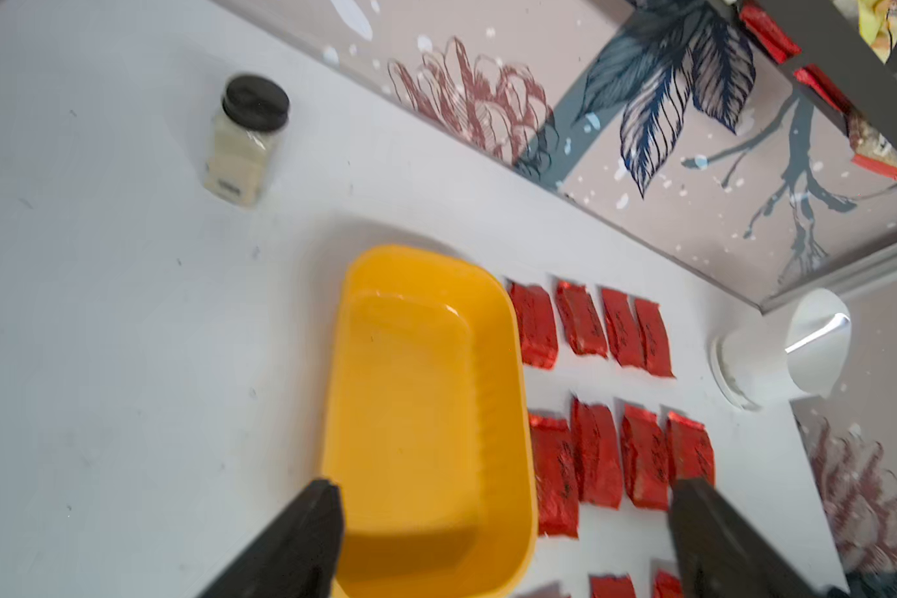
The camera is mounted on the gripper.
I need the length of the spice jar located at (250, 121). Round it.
Lengthwise, the spice jar located at (250, 121) comes in at around 11 cm.
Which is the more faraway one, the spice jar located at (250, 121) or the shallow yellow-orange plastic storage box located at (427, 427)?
Of the spice jar located at (250, 121) and the shallow yellow-orange plastic storage box located at (427, 427), the one farther from the camera is the shallow yellow-orange plastic storage box.
